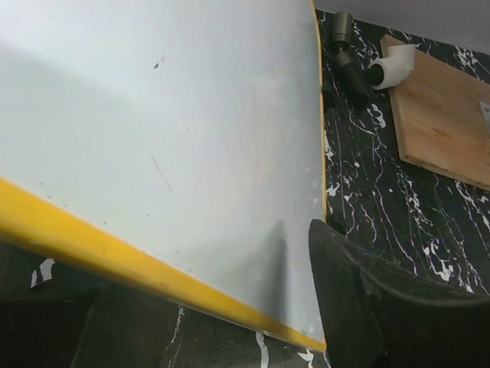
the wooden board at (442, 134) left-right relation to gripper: Right
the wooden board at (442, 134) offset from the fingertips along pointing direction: 10 inches
